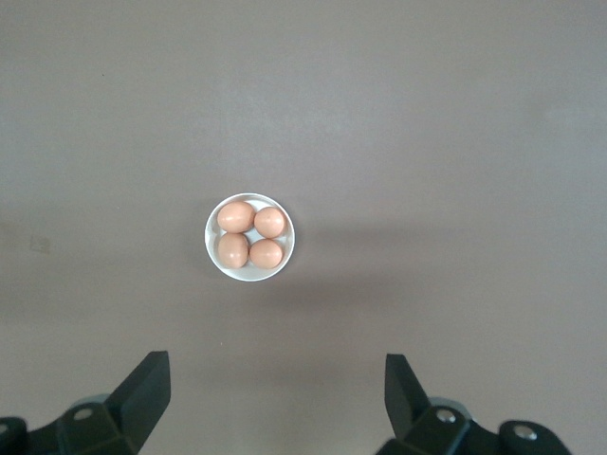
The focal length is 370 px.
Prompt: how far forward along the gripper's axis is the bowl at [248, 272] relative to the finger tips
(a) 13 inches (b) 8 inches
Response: (a) 13 inches

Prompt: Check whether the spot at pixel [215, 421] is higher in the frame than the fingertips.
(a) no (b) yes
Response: (a) no

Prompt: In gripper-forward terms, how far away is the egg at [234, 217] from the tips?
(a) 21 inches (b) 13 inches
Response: (b) 13 inches

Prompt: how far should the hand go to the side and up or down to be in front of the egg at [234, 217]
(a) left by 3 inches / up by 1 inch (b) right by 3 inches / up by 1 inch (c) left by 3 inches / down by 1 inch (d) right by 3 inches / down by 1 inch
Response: (a) left by 3 inches / up by 1 inch

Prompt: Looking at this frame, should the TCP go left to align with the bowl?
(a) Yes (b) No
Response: (a) Yes

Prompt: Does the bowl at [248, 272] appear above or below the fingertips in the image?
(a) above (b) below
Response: (a) above

